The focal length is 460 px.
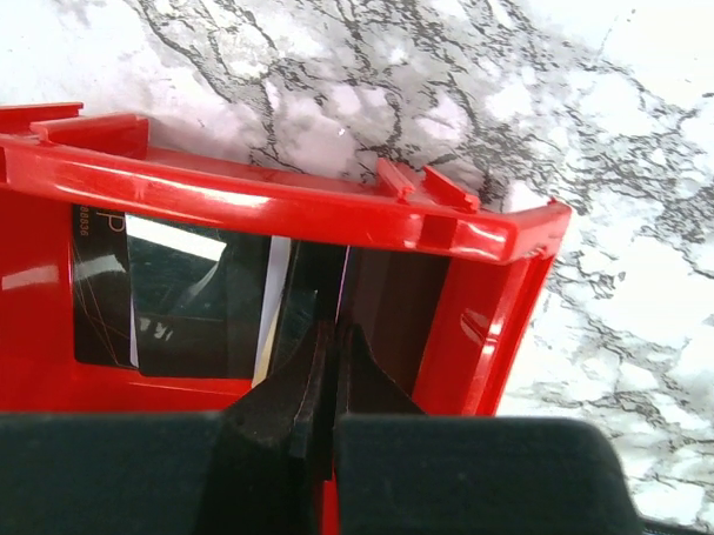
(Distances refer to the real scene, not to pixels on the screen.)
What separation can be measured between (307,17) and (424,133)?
0.179ft

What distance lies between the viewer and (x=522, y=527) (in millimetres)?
29

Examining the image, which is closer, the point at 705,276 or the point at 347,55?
the point at 347,55

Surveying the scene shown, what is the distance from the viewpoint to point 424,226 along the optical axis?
3.86 inches

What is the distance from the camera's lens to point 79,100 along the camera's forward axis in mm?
155

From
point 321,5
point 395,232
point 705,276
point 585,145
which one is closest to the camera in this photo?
point 395,232

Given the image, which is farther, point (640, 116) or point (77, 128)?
point (640, 116)

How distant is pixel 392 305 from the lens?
18.5cm

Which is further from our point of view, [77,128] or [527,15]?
[527,15]

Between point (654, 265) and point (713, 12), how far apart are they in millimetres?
93

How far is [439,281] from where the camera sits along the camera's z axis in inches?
7.20

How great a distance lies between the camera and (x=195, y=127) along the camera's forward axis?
0.161 metres

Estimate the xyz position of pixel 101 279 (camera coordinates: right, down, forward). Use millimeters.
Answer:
(-98, 5, 176)

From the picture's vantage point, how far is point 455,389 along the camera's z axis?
0.538 ft

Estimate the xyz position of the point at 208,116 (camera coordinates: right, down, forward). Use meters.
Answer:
(-0.051, -0.052, 0.160)

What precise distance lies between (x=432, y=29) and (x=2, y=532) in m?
0.166

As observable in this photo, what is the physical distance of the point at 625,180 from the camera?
0.178 m

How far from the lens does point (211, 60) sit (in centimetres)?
15.4

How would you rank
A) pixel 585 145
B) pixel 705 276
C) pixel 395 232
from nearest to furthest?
pixel 395 232, pixel 585 145, pixel 705 276

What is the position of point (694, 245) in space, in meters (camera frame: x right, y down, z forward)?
(0.141, -0.009, 0.190)

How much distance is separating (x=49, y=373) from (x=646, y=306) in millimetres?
249

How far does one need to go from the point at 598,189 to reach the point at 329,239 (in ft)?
0.429

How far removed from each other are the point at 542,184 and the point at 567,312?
0.194 feet
